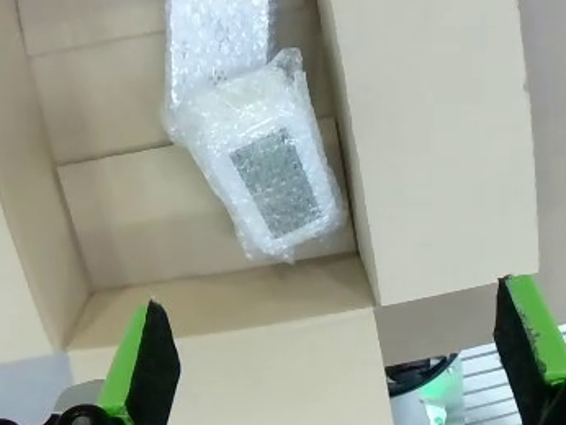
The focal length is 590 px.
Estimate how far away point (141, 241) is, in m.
0.511
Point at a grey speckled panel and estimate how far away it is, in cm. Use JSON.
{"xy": [267, 170], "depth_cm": 40.1}
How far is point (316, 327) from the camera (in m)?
0.438
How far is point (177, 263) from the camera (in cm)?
52.0
